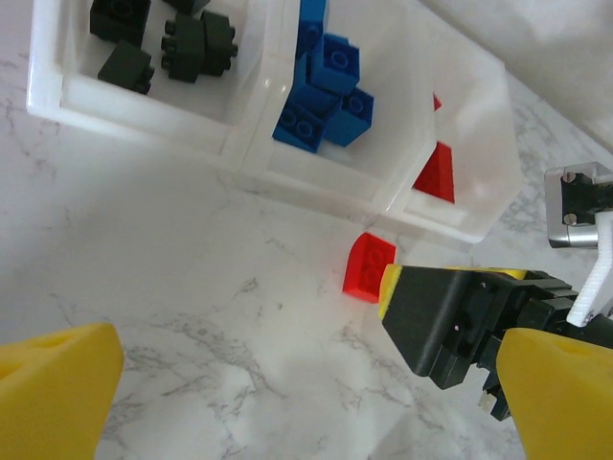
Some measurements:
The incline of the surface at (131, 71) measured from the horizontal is 0 deg.
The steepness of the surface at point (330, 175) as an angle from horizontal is 42 deg.
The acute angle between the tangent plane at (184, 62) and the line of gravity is 4 deg.
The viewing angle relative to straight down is 34 deg.
